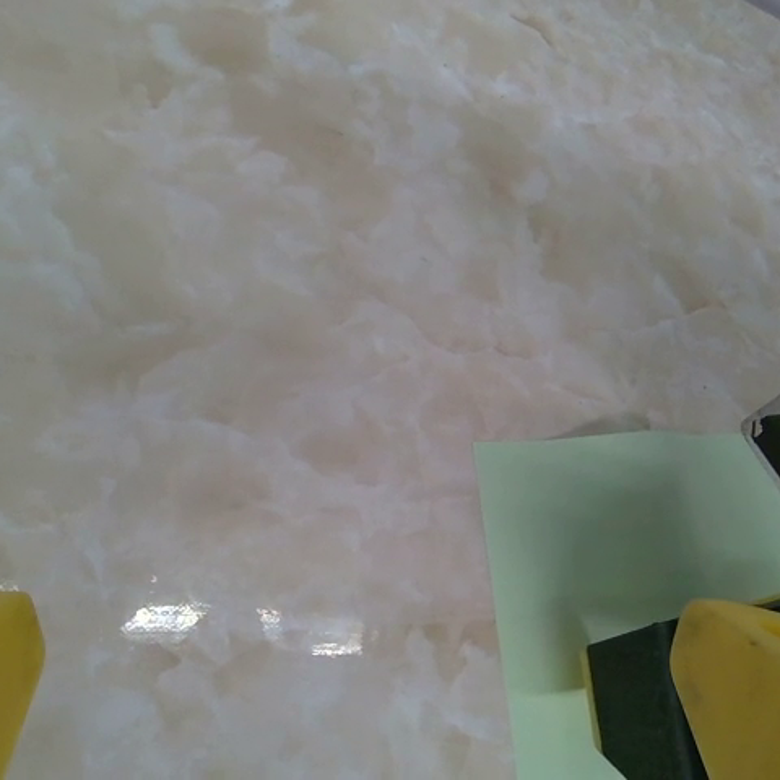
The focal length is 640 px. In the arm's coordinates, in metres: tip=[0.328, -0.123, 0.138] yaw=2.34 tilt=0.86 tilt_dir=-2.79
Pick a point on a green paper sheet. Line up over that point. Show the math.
Green paper sheet: pixel (615, 528)
Spot straight below the gripper: (189, 614)
Gap right in the image ~ 0.175 m
Gap up in the image ~ 0.034 m
Image right, in the arm's axes = (cos(yaw), sin(yaw)) = (cos(2.34), sin(2.34)) = (-0.696, 0.718)
Image up, in the arm's axes = (-sin(yaw), cos(yaw)) = (-0.718, -0.696)
Move = gap right * image right + gap up * image up = 0.175 * (-0.696, 0.718) + 0.034 * (-0.718, -0.696) = (-0.146, 0.102) m
New position = tip + move = (0.328, -0.123) + (-0.146, 0.102) = (0.182, -0.021) m
Distance to move = sqrt((-0.146)**2 + 0.102**2) = 0.178 m
Lined up already (within 0.02 m)? 0.178 >= 0.02, so no
